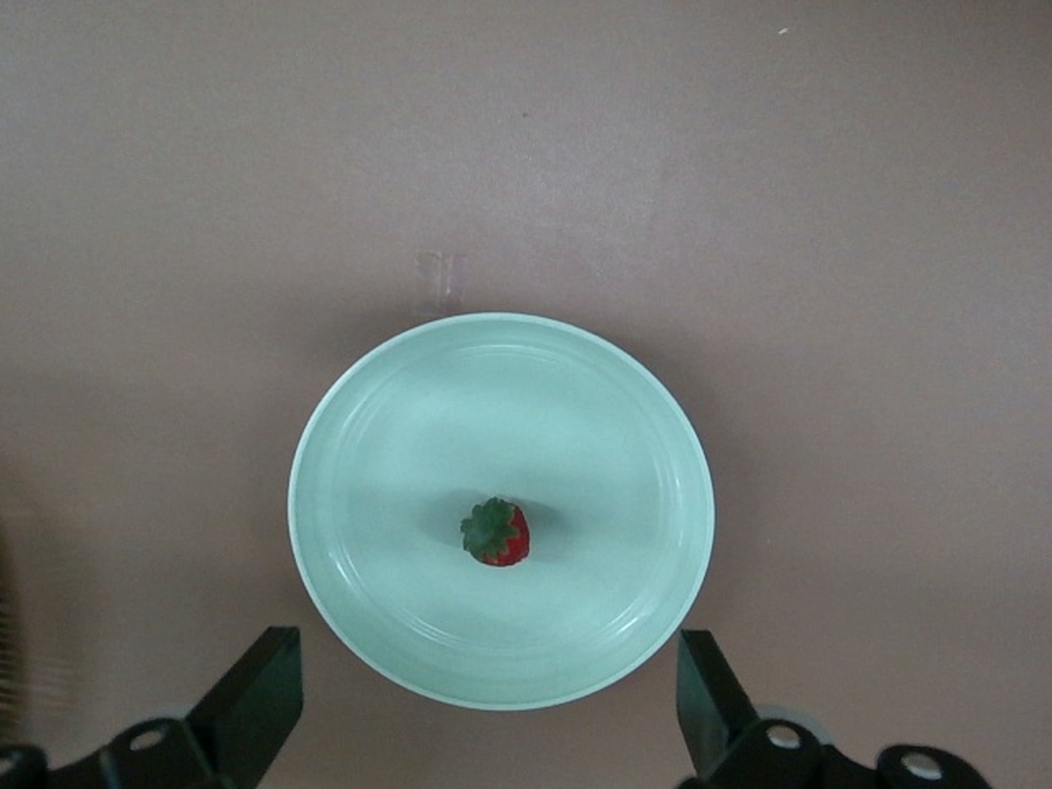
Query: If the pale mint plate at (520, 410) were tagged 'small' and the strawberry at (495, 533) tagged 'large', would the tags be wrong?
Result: yes
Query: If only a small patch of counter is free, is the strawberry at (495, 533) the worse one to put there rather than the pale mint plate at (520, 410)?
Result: no
